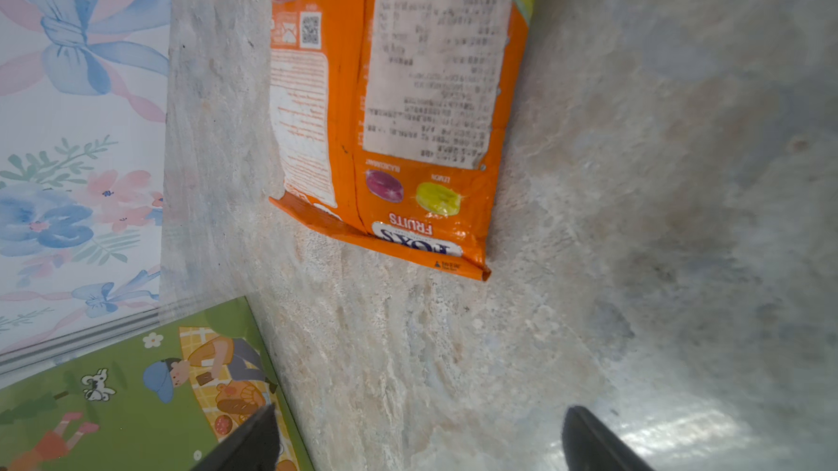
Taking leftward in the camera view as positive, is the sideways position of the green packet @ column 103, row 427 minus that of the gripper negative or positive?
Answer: Positive
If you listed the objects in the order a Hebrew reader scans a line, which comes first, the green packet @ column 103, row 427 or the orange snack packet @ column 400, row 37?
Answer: The orange snack packet
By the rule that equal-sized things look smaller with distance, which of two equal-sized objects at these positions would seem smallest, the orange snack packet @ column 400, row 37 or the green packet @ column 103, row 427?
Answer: The green packet
